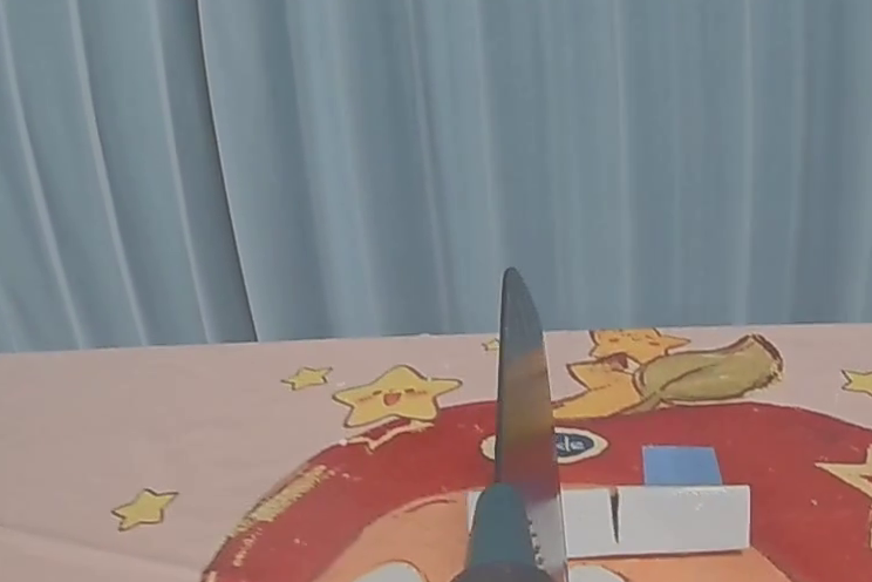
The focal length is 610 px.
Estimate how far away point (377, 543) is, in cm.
26.5
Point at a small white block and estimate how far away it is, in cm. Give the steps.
Position in the image: (658, 520)
Opposite edges: (616, 521), (749, 519)
Apparent span = sqrt((749 - 616)**2 + (521 - 519)**2) = 133 px
Actual span ~ 5.4 cm
Distance = focal length * actual span / apparent span = 610 * 5.4 / 133 = 24.8 cm
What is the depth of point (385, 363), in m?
0.44
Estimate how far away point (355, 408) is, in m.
0.38
